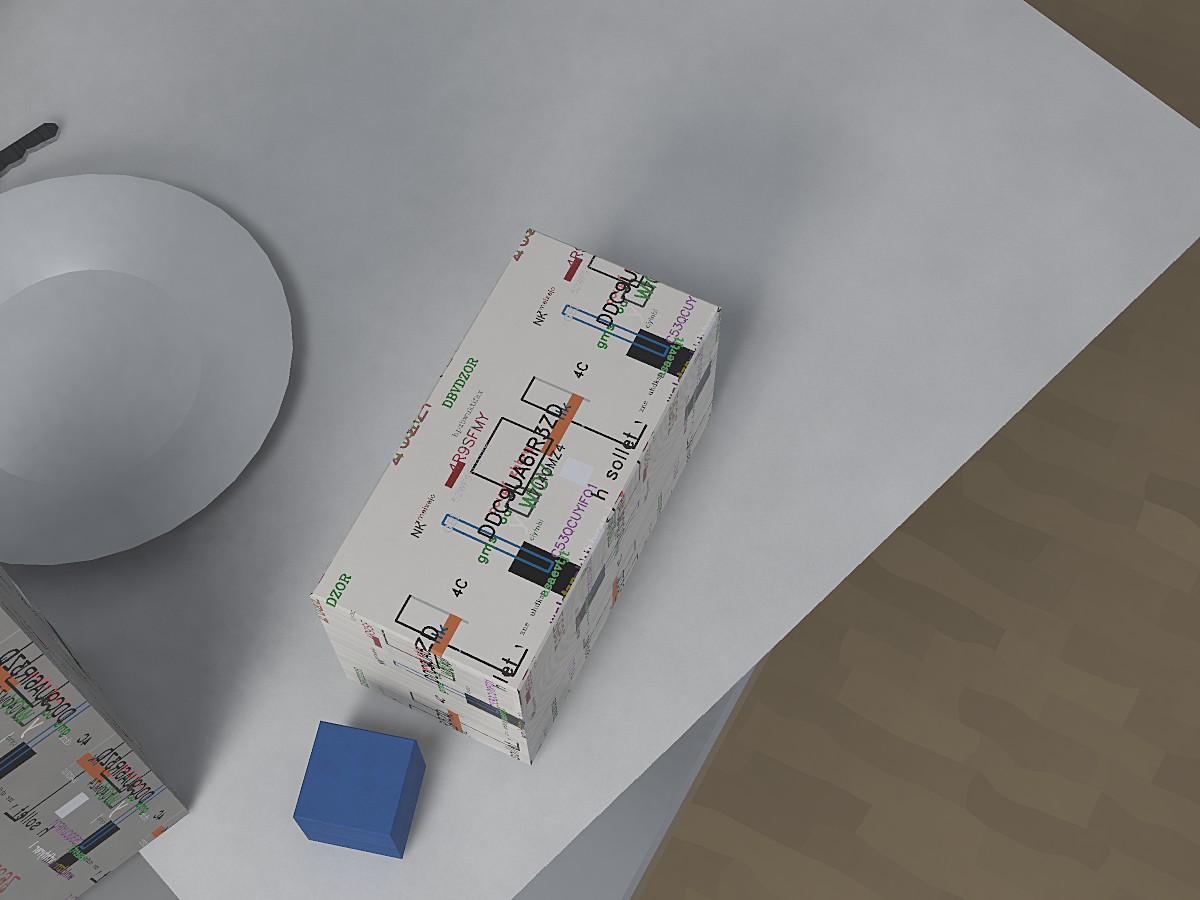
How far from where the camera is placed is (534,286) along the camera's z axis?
1.671ft

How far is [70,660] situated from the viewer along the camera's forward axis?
477mm

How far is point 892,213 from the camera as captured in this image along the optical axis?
604 mm

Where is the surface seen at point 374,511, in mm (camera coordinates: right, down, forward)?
(-62, 17, 479)

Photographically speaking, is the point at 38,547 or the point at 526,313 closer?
the point at 526,313

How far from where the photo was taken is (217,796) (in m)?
0.518

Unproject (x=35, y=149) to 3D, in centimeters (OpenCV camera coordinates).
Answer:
(-20.1, -10.7, 61.8)

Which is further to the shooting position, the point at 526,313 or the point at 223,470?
the point at 223,470

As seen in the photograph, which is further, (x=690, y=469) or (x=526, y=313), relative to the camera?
(x=690, y=469)

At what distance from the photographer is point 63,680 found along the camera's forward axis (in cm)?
40.0

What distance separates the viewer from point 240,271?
58.2 cm

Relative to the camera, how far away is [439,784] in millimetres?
519

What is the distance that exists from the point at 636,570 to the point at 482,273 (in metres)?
0.121

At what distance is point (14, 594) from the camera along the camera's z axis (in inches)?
17.39

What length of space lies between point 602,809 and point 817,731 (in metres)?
0.995

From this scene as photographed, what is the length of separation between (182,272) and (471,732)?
190mm

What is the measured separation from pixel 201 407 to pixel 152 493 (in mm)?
35
